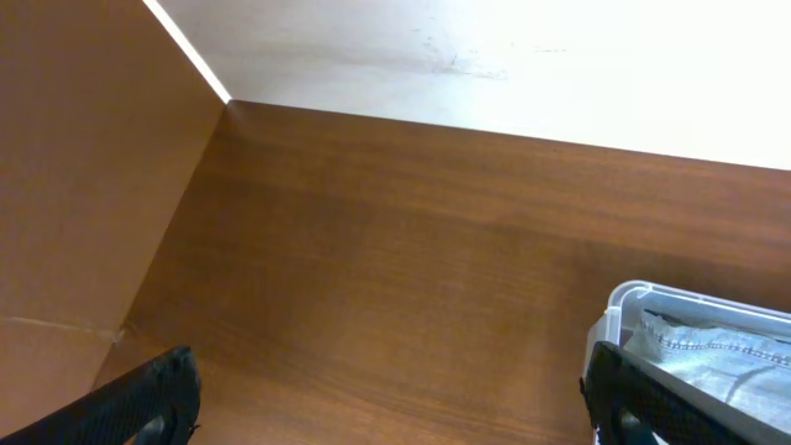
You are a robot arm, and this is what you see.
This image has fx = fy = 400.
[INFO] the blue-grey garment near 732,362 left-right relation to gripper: right
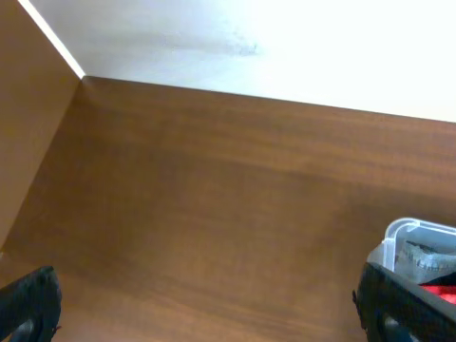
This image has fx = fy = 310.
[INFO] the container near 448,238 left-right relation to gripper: right
